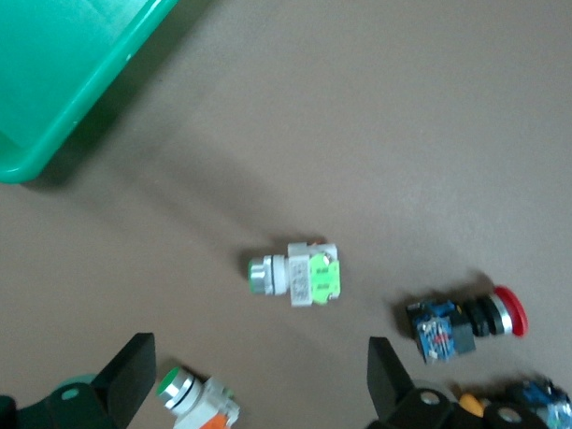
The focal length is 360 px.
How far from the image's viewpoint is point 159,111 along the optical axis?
9.66 inches

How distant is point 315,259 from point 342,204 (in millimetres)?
48

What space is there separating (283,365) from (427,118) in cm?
21.8

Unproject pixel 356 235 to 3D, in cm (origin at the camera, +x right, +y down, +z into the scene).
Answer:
(5.2, 1.5, 26.8)

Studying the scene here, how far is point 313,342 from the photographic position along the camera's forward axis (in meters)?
0.29

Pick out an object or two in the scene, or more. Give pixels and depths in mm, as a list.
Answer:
- orange-block button (198, 404): 269 mm
- green-block button (296, 273): 243 mm

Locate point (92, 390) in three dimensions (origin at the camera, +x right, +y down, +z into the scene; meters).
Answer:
(-0.058, 0.053, 0.106)

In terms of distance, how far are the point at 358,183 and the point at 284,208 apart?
0.183 ft

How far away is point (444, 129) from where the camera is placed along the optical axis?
0.825 feet

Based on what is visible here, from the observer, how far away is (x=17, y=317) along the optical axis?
278 mm

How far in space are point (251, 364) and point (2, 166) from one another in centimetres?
22.4

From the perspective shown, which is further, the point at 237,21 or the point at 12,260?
the point at 12,260

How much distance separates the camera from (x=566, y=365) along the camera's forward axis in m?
0.29

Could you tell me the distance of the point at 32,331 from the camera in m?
0.28

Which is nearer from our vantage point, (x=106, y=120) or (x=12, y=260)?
(x=106, y=120)

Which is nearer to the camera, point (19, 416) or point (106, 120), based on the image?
point (19, 416)

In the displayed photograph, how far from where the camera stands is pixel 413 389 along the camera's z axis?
11.2 centimetres

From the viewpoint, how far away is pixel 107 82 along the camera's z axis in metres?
0.22
